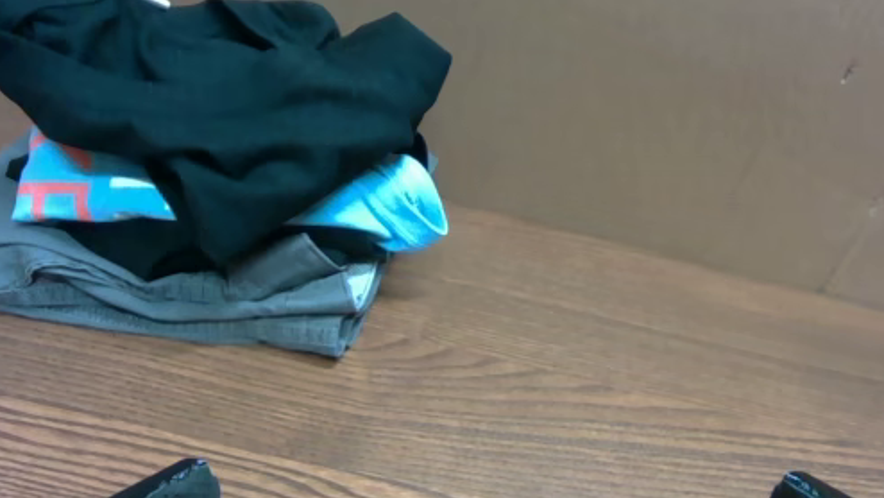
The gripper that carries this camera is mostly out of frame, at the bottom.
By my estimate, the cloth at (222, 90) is 31.9 centimetres from the camera.
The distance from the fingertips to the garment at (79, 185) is 34.2 centimetres.
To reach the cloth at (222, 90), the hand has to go left.
